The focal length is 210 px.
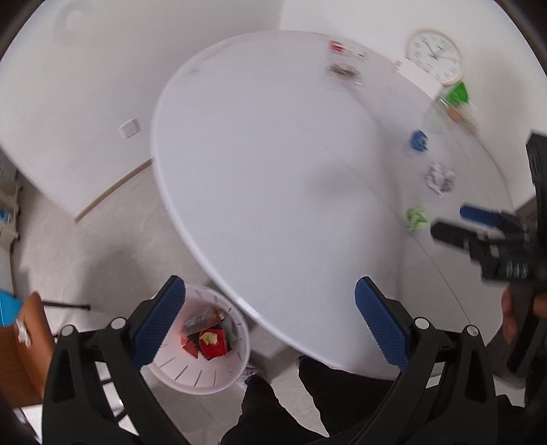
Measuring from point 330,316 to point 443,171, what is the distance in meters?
0.32

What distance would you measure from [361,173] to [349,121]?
12.6 centimetres

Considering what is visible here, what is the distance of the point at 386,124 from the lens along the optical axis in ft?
1.15

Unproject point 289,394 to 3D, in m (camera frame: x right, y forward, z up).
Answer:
(0.085, 0.713, -0.754)

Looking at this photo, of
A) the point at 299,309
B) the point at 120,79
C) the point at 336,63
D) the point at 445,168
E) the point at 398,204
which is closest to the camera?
the point at 299,309

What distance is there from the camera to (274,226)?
0.766 feet

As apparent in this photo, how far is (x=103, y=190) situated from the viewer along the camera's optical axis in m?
0.95

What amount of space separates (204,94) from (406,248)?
0.42m

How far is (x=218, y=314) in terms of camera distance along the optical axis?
0.54 meters

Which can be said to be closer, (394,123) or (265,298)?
(265,298)

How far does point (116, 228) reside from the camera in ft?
3.02

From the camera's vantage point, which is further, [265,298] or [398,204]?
[398,204]

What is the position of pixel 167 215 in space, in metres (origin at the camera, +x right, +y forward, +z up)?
(-0.527, 0.988, 0.051)

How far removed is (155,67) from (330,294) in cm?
107.6

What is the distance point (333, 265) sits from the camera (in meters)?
0.22

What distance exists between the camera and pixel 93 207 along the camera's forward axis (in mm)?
944

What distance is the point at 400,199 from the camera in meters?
0.27

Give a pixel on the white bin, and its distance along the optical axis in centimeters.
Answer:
(202, 373), 40.2 centimeters

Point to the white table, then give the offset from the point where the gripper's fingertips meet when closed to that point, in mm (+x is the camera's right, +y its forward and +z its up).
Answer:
[274,171], offset (5, 133, 103)
